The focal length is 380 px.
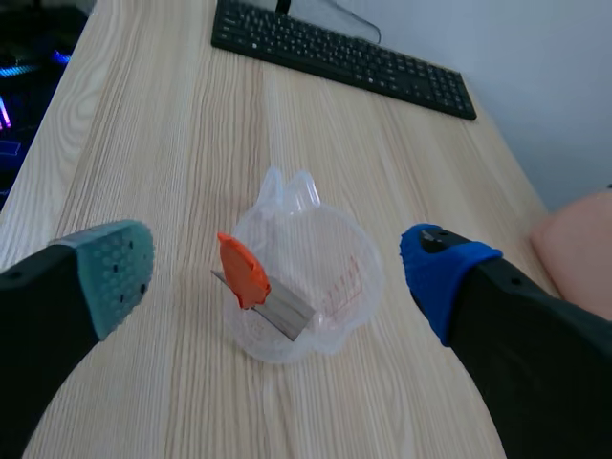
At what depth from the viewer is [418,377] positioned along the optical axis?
0.293 m

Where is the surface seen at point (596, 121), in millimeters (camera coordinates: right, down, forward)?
(474, -177, 616)

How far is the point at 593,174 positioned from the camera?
0.657m

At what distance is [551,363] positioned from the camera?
66 millimetres

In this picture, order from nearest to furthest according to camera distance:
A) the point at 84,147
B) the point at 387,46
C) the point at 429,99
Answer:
the point at 84,147 → the point at 429,99 → the point at 387,46

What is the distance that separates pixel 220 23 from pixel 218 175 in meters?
0.261

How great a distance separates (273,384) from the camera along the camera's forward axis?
0.253 meters

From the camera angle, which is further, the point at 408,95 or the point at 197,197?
the point at 408,95

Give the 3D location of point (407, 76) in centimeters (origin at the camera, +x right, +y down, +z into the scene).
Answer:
(14.8, -23.4, 57.7)

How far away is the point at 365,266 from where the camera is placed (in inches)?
9.46

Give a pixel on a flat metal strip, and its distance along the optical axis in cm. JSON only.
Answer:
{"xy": [286, 313], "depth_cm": 27.8}

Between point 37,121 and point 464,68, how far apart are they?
93.6cm

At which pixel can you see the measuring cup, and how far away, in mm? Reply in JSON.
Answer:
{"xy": [343, 278], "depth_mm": 261}

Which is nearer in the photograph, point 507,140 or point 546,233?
point 546,233

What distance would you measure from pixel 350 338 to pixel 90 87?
0.337 metres

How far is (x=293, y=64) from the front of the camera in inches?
19.58

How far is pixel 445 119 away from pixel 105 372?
53.6 cm

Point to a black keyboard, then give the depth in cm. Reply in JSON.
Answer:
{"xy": [343, 57], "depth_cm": 54.2}

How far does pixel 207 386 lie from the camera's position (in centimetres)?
23.9

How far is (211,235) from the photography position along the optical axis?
0.308m
